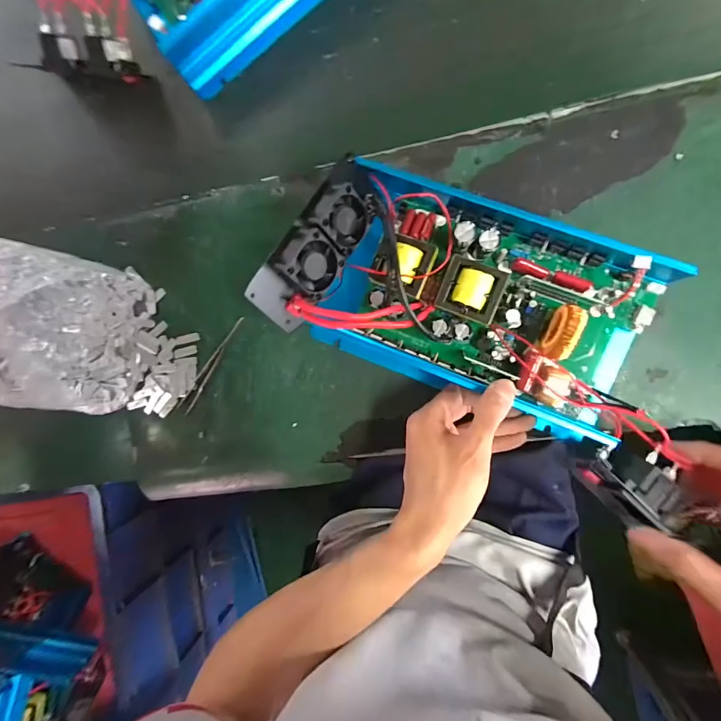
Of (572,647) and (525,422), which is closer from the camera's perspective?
(525,422)

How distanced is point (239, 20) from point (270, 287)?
0.962 ft

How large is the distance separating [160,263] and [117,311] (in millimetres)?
72

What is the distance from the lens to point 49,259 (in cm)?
39.0

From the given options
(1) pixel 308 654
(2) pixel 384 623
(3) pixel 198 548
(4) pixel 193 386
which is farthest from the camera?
(3) pixel 198 548

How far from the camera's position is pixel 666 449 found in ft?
0.866

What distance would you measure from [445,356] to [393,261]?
0.333 feet

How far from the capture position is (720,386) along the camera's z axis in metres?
0.299

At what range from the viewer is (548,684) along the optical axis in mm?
312

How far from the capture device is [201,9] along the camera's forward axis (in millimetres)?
333

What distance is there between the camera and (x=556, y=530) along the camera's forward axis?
0.417 meters

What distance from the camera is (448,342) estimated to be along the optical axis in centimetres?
31.5

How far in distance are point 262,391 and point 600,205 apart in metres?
0.354

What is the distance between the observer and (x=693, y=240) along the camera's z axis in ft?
0.980

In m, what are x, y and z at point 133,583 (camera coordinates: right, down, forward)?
(-0.362, 0.353, 0.602)

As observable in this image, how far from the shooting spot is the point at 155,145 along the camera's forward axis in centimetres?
40.7

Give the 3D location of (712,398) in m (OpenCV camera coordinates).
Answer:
(0.294, 0.031, 0.301)

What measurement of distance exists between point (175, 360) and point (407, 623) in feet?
1.086

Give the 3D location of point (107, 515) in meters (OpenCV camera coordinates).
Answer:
(-0.389, 0.237, 0.578)

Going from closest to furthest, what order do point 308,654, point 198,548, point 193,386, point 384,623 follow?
point 308,654, point 384,623, point 193,386, point 198,548

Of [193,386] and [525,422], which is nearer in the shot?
[525,422]

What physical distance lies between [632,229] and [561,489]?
283 mm
